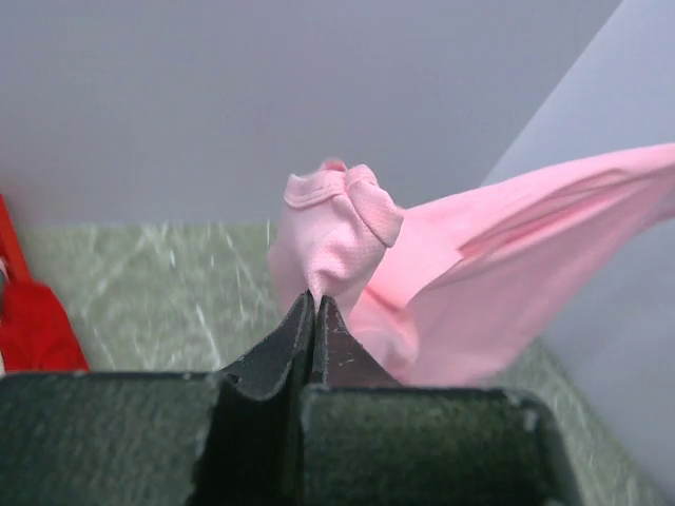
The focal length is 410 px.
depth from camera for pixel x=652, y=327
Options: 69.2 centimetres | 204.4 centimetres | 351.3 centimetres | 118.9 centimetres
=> 69.2 centimetres
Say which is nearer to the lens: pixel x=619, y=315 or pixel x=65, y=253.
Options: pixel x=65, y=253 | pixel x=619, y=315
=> pixel x=65, y=253
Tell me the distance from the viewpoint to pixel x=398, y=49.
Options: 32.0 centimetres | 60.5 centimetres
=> 60.5 centimetres
